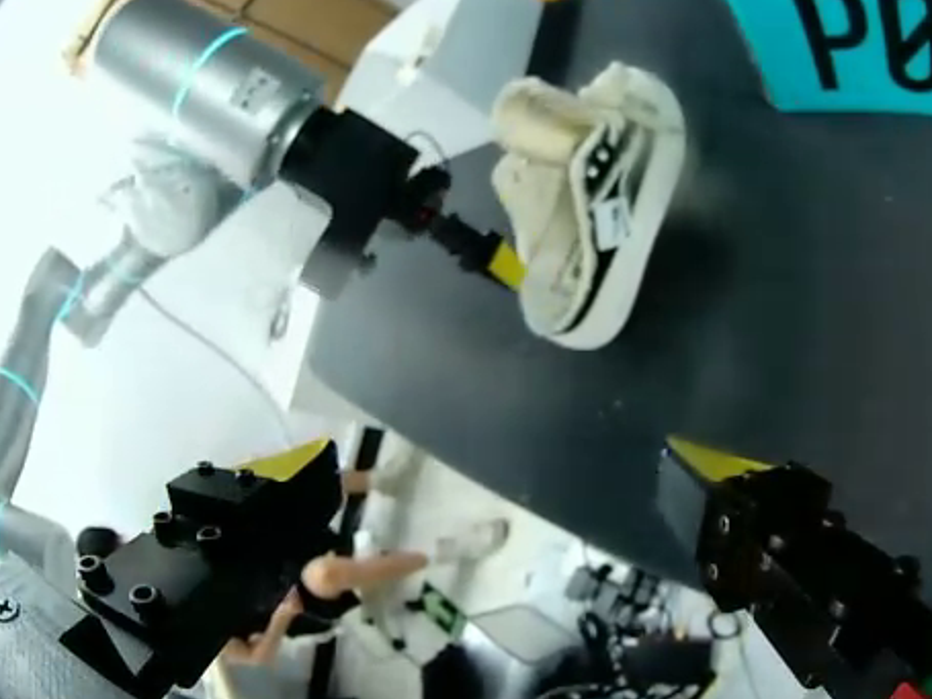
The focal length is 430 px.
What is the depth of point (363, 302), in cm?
67.4
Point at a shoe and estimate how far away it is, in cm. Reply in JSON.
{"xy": [584, 179], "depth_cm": 28.1}
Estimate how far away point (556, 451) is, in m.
0.34
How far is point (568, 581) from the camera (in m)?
0.87
